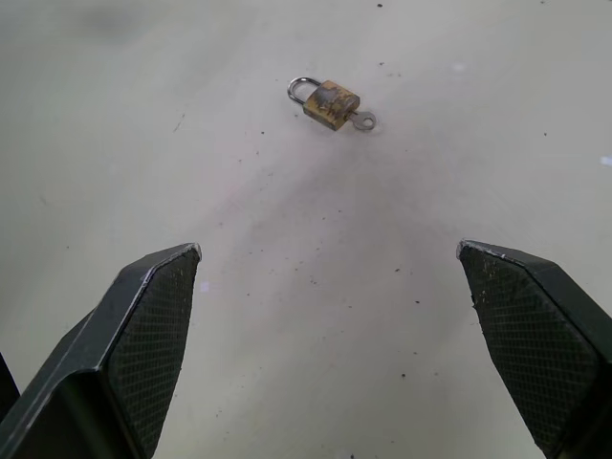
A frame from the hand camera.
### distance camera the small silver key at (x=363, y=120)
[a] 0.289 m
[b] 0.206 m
b

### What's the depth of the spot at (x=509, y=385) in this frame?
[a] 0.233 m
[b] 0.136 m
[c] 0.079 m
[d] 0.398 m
c

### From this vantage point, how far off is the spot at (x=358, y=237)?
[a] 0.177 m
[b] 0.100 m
a

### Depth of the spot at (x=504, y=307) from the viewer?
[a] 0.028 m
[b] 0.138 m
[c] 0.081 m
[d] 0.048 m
c

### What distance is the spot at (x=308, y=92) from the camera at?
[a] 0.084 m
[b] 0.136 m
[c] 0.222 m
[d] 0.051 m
c

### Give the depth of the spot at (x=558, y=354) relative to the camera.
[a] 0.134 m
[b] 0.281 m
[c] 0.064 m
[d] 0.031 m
c

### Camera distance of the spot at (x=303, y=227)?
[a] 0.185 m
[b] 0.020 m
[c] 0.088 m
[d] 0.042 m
a

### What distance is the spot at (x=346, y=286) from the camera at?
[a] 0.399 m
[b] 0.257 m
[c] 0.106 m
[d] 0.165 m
d

